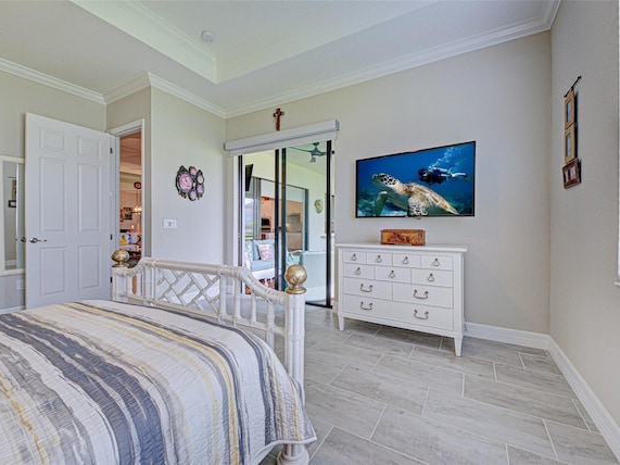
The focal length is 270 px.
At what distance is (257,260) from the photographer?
4.66 metres

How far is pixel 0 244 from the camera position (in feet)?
10.2

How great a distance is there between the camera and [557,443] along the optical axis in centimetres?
122

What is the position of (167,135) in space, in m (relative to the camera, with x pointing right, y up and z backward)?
(-1.70, 1.17, -3.42)

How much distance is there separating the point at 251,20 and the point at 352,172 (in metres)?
1.74

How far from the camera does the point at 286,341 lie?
3.95 feet

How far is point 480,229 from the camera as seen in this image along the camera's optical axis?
2370 mm

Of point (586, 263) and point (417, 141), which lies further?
point (417, 141)

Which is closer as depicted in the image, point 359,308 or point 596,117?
point 596,117

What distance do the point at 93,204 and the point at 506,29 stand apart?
473 cm

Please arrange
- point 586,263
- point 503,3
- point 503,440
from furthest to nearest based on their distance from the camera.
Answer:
point 503,3 → point 586,263 → point 503,440

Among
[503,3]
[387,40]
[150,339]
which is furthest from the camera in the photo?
[387,40]

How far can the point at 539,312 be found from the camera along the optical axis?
2152 millimetres

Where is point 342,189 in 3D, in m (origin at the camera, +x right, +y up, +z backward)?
(0.39, 0.49, -3.12)

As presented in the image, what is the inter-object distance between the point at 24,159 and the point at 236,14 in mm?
2810

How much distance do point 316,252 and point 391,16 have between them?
9.11ft

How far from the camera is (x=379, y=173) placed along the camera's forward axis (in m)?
2.84

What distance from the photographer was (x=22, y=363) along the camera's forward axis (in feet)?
2.87

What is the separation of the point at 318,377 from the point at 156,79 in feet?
11.7

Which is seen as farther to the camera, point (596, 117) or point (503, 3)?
point (503, 3)

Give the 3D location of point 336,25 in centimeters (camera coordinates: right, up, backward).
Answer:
(25, 189, -250)

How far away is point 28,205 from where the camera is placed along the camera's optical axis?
3089mm

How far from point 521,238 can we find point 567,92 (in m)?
1.09
